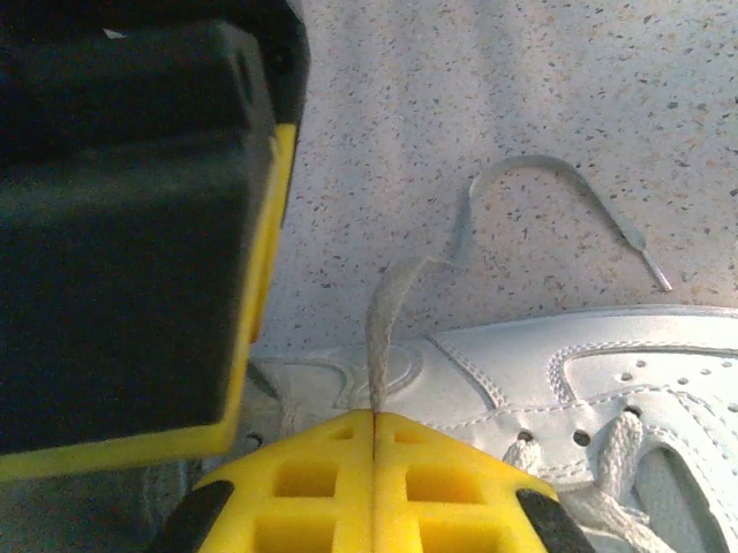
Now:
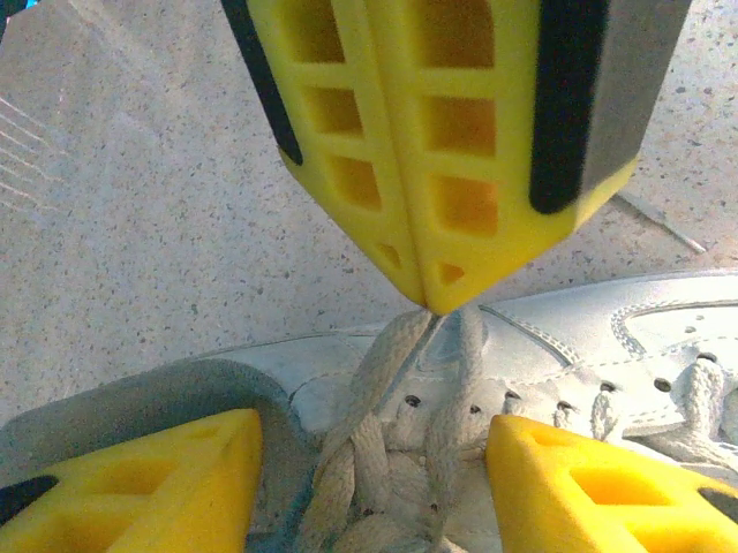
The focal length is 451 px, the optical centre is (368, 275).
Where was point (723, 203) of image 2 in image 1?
[707, 230]
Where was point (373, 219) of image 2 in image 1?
moved
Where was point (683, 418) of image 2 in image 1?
[592, 477]
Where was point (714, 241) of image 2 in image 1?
[694, 271]
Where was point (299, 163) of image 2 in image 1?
moved
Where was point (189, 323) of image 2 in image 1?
hidden
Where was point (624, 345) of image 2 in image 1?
[556, 389]
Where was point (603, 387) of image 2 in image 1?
[521, 436]
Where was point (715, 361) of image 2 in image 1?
[639, 415]
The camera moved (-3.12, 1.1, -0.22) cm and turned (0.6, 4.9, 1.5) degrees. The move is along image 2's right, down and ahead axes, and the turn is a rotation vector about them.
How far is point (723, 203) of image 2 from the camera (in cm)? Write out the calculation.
In image 1: (707, 230)
Lens distortion: small
With the camera's turn undone = (707, 230) rotated by (-0.6, -4.9, -1.5) degrees = (649, 229)
Parallax in x = 649 - 723 = -74 px
Pixels from centre = 649 - 368 = 281 px
Depth = (focal length · move right - pixels from centre · move ahead) / parallax = (451 · (-3.12) - 281 · (-0.22)) / (-74) = (-1407.12 - (-61.82)) / (-74) = -1345.3 / (-74) = 18.2 cm
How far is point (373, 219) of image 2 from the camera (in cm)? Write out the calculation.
In image 1: it moved, so can't triangulate
Depth by eye ≈ 7.4 cm
